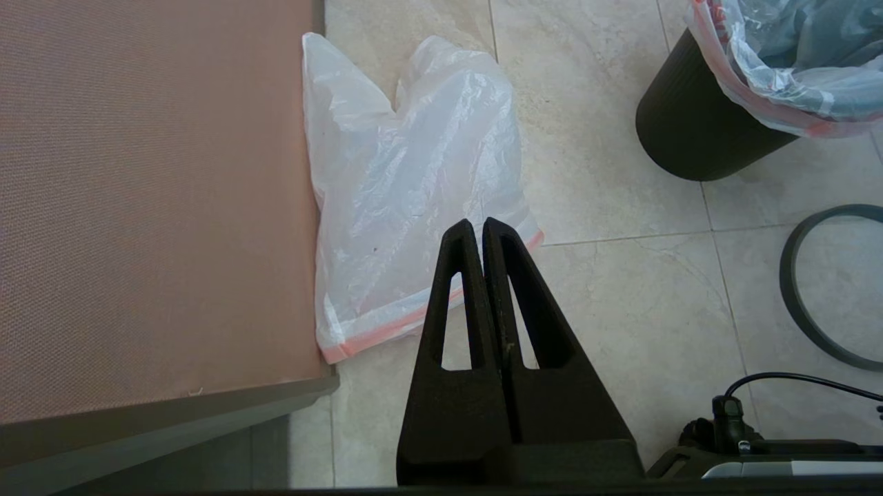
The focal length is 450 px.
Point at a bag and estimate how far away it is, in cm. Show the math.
Location: (415, 166)
Endpoints: (316, 198), (520, 187)
Size in the image = √((520 - 316)² + (198 - 187)²) = 204 px
Physical size ≈ 26.9 cm
Depth = focal length · physical size / size in the image = 450 · 26.9 / 204 = 59.3 cm
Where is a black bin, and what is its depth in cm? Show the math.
Location: (703, 138)
Endpoints: (654, 79), (744, 167)
Size in the image = √((744 - 654)² + (167 - 79)²) = 126 px
Physical size ≈ 18.6 cm
Depth = focal length · physical size / size in the image = 450 · 18.6 / 126 = 66.4 cm
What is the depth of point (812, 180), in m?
0.731
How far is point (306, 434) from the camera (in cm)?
66.1
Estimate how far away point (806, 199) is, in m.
0.724
